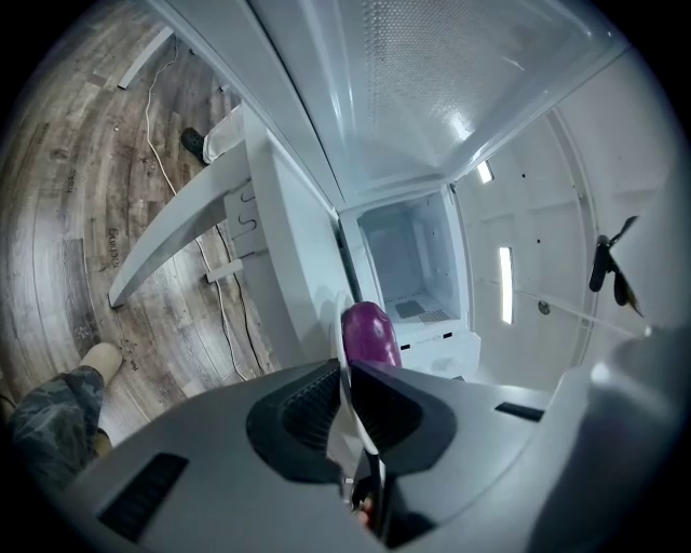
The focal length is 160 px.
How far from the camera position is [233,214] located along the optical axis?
0.13 metres

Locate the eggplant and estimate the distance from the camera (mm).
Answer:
(366,329), 139 mm

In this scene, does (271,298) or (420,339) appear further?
(420,339)

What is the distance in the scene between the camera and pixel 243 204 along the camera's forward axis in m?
0.13

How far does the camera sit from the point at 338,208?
272 millimetres

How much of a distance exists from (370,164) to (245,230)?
15.2 cm

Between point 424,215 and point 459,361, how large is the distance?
1.197 ft

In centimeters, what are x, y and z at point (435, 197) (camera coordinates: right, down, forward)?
(18.3, -16.3, 28.8)

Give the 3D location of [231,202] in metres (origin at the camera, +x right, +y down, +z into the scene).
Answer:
(-0.111, -0.072, 0.131)

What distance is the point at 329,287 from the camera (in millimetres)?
169

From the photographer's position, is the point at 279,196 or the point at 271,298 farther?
the point at 271,298

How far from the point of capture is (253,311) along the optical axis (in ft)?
3.10

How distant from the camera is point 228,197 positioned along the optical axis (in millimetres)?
131

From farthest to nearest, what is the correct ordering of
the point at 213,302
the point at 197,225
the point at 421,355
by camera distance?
the point at 213,302, the point at 421,355, the point at 197,225

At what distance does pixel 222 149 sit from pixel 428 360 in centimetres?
155.8

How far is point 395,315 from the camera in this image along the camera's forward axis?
0.43m

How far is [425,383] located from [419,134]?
0.649 ft

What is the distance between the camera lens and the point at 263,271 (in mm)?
136
